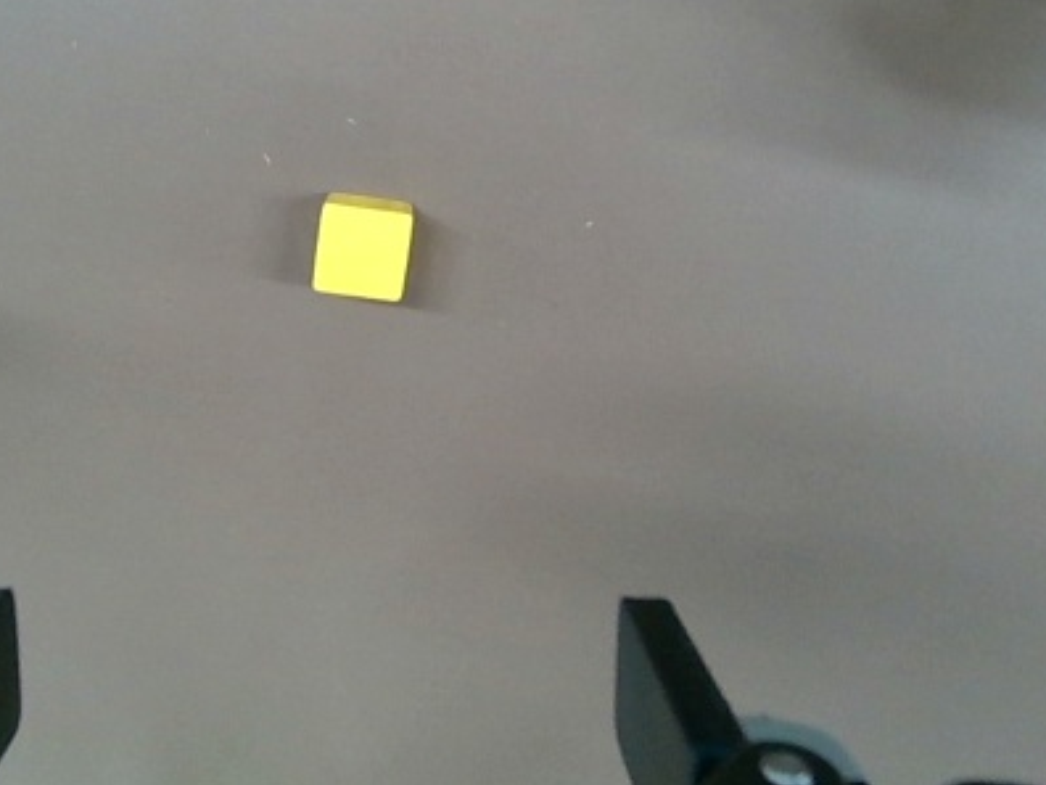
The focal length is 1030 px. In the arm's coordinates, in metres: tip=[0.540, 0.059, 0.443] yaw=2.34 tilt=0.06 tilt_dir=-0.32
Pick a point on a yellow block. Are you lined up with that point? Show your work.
Yellow block: at (363, 260)
Where the gripper would land: (409, 253)
Offset right in the image ≈ -0.025 m
Offset up in the image ≈ -0.004 m
Image right, in the arm's axes = (cos(yaw), sin(yaw)) = (cos(2.34), sin(2.34)) = (-0.696, 0.718)
Image up, in the arm's axes = (-sin(yaw), cos(yaw)) = (-0.718, -0.696)
Move = offset right × image right + offset up × image up = -0.025 × (-0.696, 0.718) + (-0.004) × (-0.718, -0.696) = (0.020, -0.015) m
New position = tip + move = (0.540, 0.059) + (0.020, -0.015) = (0.560, 0.044) m
Length of the move = √(0.020² + (-0.015)²) = 0.025 m
Lined up (within 0.02 m)? 0.025 ≥ 0.02, so no
